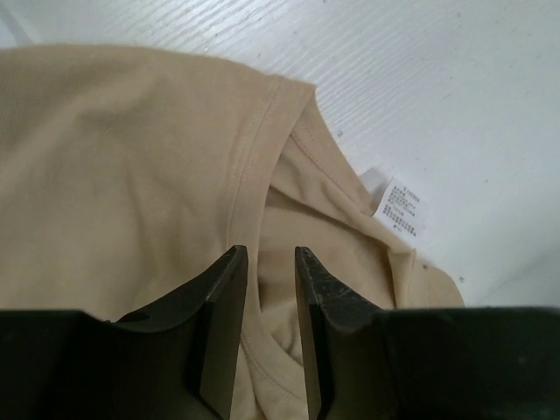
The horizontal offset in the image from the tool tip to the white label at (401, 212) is 8 cm to the right.
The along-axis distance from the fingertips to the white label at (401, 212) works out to 4 cm.
